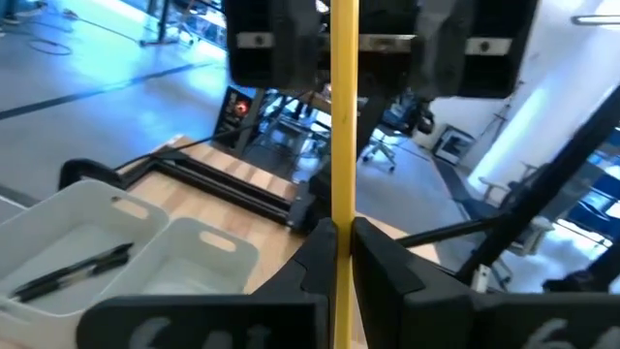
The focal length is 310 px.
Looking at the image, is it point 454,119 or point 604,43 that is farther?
point 454,119

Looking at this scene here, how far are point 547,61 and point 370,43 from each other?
15.323ft

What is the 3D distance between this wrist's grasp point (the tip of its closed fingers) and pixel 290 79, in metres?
0.12

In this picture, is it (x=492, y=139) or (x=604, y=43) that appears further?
(x=492, y=139)

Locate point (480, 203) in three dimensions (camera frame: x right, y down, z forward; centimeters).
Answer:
(155.1, 23.5, 289.0)

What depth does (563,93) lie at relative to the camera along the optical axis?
353.2 cm

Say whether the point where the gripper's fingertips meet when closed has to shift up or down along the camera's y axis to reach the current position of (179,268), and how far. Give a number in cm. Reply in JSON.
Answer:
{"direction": "down", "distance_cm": 12.0}

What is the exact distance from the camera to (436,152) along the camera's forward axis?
4720 mm

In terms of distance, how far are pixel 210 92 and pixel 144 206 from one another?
3382 mm

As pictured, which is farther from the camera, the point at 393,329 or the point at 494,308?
the point at 393,329

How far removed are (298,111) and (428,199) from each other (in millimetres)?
1716

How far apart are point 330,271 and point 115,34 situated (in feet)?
16.08

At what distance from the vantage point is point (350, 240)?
0.10 metres

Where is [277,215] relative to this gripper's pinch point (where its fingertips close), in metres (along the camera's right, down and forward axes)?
(-0.087, 0.063, 0.570)

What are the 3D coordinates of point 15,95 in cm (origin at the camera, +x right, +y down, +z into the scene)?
(-200.9, -55.3, 209.6)

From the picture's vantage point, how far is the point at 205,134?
270.3 centimetres

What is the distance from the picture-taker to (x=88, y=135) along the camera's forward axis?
2.06 meters

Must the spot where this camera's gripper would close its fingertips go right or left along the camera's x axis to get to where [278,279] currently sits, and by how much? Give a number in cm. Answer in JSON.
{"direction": "left", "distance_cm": 1.7}

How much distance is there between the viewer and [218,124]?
8.529 feet

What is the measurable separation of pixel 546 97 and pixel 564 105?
216mm

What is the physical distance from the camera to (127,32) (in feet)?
13.12

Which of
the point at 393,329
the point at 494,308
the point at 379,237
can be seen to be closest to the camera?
the point at 494,308

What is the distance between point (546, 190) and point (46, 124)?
2579mm

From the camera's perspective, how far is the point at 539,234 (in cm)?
234.1

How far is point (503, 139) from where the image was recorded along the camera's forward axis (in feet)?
12.87

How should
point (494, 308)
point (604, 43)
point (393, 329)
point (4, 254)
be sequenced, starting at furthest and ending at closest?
1. point (604, 43)
2. point (4, 254)
3. point (393, 329)
4. point (494, 308)

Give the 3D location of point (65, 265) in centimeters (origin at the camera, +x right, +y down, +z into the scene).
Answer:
(-32.7, 11.5, 41.0)
